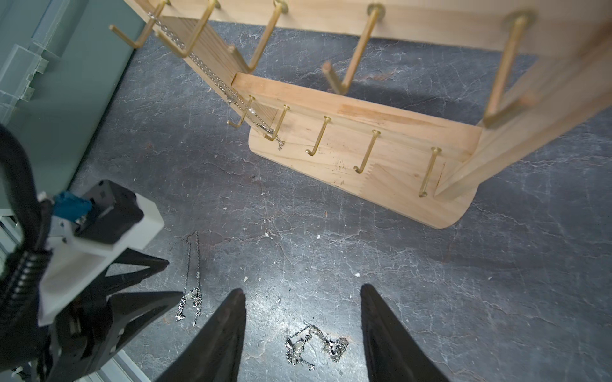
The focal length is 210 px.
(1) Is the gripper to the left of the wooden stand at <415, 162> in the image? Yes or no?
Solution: Yes
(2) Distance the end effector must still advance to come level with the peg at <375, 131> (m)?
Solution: Approximately 0.097m
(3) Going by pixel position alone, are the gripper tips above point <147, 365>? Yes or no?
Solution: Yes
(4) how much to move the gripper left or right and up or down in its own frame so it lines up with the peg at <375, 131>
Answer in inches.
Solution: Right 2.1in / up 2.0in
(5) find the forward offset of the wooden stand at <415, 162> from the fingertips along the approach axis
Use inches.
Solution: Approximately 5.6in
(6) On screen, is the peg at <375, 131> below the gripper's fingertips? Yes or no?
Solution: No
